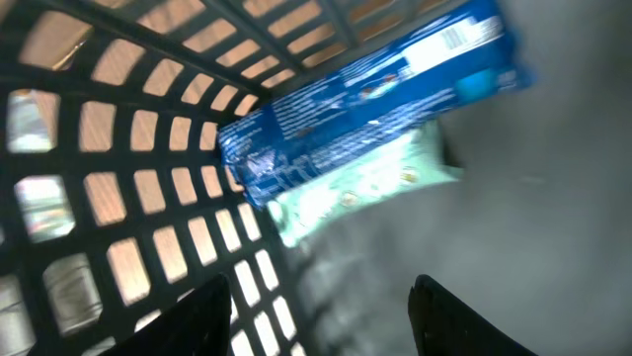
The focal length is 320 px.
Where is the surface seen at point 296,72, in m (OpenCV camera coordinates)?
(-0.014, -0.068, 0.205)

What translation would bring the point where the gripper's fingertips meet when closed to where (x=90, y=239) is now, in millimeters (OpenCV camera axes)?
(-94, -8, 36)

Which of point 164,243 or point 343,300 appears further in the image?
point 343,300

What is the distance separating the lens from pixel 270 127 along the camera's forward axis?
0.19 meters

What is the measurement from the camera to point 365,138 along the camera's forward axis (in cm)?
18.0

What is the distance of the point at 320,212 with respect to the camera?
0.21 m

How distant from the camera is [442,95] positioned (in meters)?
0.17

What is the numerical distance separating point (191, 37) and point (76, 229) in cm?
9.3

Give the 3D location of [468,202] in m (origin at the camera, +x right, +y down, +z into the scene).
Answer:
(0.095, 0.015, 0.202)

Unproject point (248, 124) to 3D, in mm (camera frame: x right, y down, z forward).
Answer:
(-42, -32, 190)

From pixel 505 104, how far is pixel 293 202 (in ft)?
0.47

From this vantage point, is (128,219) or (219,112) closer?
(128,219)

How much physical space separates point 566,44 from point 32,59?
25.5cm

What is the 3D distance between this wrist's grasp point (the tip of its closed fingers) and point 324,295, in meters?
0.15

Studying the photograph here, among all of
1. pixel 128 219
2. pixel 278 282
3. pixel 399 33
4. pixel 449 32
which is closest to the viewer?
pixel 128 219

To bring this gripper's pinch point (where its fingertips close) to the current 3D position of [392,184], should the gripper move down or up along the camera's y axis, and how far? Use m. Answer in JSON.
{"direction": "up", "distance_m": 0.030}

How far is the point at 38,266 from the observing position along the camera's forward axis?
0.374 ft

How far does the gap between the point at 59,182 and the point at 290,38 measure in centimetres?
12.2

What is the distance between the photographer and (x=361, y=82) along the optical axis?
0.18m

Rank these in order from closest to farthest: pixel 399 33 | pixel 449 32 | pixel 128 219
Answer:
1. pixel 128 219
2. pixel 449 32
3. pixel 399 33

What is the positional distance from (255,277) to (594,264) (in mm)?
204

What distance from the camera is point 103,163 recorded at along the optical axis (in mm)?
142

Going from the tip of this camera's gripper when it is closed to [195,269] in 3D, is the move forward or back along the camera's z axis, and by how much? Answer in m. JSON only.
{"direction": "forward", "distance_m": 0.076}

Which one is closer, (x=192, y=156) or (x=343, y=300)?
(x=192, y=156)

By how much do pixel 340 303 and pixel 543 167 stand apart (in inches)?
6.28

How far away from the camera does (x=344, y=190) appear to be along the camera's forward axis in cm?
19.8

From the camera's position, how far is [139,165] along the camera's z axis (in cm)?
15.8
